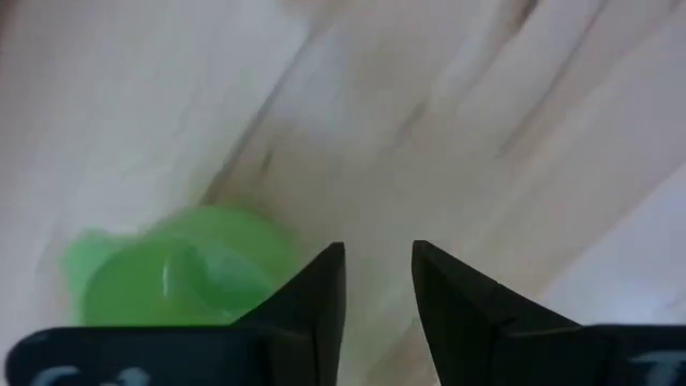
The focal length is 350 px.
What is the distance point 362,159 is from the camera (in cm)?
12.3

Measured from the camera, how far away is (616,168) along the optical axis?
120 millimetres

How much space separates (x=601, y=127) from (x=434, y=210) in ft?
0.20

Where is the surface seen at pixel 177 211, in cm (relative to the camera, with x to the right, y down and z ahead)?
(-6.5, 0.6, 13.3)

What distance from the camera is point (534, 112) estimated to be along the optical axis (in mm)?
116

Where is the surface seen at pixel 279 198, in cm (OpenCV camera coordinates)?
(-2.5, 0.1, 12.9)

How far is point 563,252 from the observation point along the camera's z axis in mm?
129

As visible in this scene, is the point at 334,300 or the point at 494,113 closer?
the point at 334,300

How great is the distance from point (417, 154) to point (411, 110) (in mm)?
15

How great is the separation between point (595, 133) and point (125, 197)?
0.17 meters

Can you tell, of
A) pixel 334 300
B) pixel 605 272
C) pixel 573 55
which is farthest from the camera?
pixel 605 272

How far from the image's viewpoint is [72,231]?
13.8 cm

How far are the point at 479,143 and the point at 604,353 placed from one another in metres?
0.09

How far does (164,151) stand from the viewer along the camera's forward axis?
0.13m

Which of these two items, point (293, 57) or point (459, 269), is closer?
point (459, 269)

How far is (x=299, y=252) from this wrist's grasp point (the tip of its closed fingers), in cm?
3.7

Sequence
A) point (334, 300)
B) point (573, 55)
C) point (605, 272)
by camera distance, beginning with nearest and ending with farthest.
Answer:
point (334, 300) → point (573, 55) → point (605, 272)

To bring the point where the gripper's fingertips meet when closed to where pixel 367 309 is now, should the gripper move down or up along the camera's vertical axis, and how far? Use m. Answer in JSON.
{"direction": "down", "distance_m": 0.026}

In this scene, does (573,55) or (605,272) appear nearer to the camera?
(573,55)

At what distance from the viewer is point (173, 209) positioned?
0.13 meters

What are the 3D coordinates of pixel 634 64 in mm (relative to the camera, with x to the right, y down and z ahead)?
(92, -42, 110)

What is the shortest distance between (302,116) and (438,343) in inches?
3.24

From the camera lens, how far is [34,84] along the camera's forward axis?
12.2 centimetres

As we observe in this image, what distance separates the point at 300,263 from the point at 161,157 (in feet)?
0.21

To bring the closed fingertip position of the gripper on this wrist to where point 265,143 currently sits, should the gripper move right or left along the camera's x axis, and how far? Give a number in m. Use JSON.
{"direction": "left", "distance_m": 0.039}

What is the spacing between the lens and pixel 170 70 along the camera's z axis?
118 mm

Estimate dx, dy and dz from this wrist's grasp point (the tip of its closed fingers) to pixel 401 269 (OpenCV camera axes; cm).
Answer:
(1.1, 0.9, 2.5)
